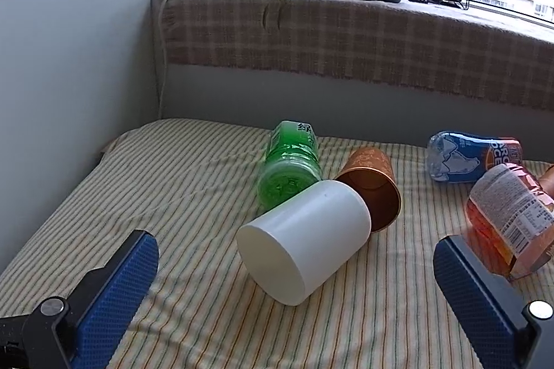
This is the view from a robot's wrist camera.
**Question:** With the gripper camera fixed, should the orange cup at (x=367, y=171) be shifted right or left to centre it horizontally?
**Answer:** left

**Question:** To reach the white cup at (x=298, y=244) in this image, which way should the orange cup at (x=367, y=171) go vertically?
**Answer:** down

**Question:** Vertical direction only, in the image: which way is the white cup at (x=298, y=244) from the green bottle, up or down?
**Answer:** down

